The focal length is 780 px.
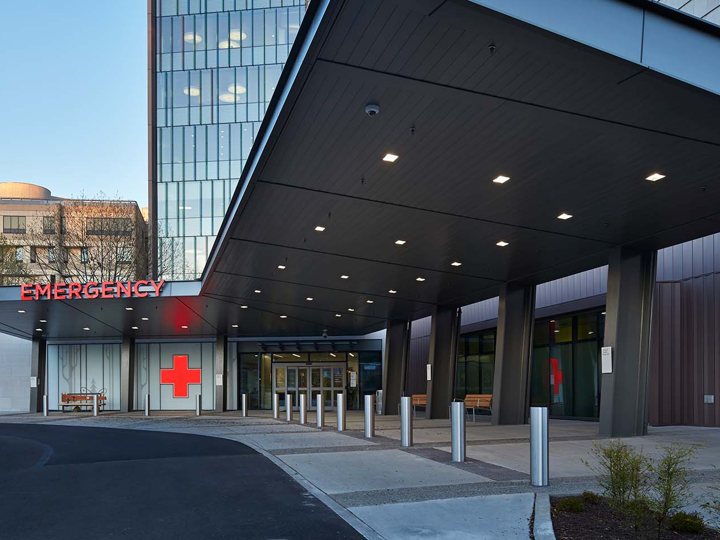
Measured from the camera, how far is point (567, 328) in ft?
85.9

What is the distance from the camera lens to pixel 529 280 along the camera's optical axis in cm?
2285

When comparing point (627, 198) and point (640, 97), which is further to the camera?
point (627, 198)

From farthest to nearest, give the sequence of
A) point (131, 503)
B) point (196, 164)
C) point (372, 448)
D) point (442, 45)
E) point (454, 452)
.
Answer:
point (196, 164), point (372, 448), point (454, 452), point (131, 503), point (442, 45)

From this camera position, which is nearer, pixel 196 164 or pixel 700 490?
pixel 700 490

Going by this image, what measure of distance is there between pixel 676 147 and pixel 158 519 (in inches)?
326

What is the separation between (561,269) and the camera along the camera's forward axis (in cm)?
2112

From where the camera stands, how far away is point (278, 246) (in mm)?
17932

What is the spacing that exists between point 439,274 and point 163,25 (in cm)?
5028

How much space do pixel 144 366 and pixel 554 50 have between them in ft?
114

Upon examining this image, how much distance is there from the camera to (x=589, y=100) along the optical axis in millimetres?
9325

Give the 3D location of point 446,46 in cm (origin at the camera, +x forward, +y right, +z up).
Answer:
(798, 87, 227)

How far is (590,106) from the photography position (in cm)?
950

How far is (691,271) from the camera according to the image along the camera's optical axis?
831 inches

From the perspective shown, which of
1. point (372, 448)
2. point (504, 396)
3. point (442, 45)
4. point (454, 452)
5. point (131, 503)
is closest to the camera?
point (442, 45)

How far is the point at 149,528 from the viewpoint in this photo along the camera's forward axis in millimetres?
7966

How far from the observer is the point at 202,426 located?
25.6 metres

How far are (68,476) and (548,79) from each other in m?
9.41

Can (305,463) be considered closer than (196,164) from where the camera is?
Yes

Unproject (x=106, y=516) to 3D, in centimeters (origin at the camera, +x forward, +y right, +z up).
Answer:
(865, -288, -280)

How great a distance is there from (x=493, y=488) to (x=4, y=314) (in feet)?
80.1

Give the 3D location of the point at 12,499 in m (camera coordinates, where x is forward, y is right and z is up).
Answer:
(9.92, -4.56, -3.01)

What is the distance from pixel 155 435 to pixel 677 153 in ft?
51.8
